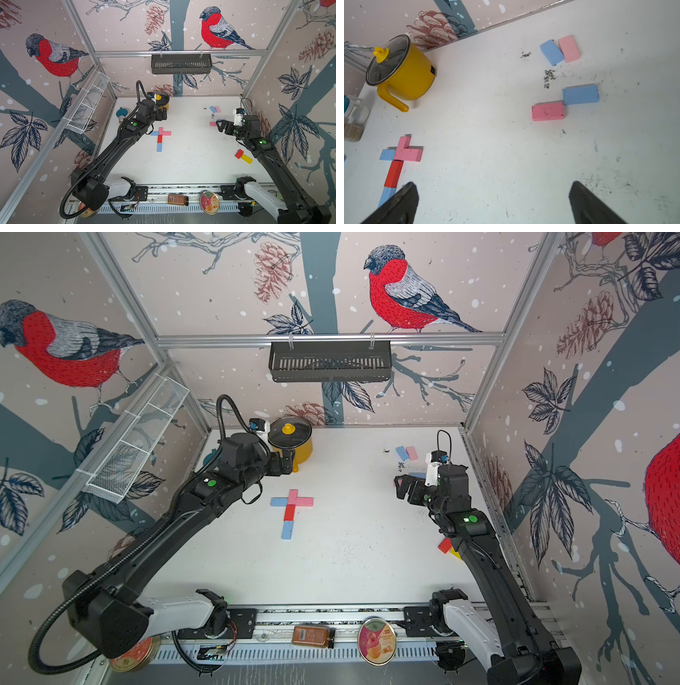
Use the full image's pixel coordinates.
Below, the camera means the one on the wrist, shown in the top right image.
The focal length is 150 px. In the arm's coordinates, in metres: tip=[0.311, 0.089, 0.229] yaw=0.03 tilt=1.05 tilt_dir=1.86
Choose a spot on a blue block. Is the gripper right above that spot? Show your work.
Blue block: at (580, 94)
Spot straight below the gripper: (545, 196)
Offset right in the picture ≈ 0.094 m
Offset up in the picture ≈ 0.158 m
Picture right, in the arm's axes = (cos(yaw), sin(yaw)) = (cos(0.03), sin(0.03)) = (1.000, 0.030)
Picture up, in the arm's axes = (-sin(yaw), cos(yaw)) = (-0.030, 1.000)
Move = offset right × picture right + offset up × picture up = 0.094 × (1.000, 0.030) + 0.158 × (-0.030, 1.000) = (0.089, 0.161) m
Target = tip + move = (0.311, 0.089) + (0.089, 0.161) = (0.400, 0.250) m
Distance to move = √(0.089² + 0.161²) = 0.184 m
Lined up (within 0.02 m)? 0.184 ≥ 0.02, so no
